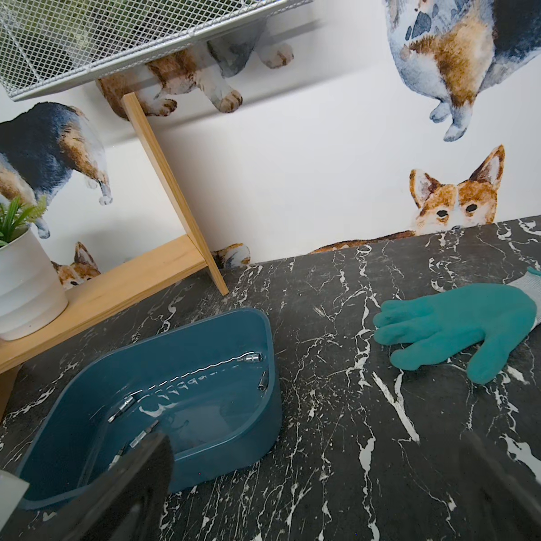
sideways offset the teal rubber-coated work glove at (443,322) vs gripper
Use cm.
Answer: Right by 14.4 cm.
What distance along the pointing axis separates the jaws from the teal rubber-coated work glove in cm?
Answer: About 22.4 cm.
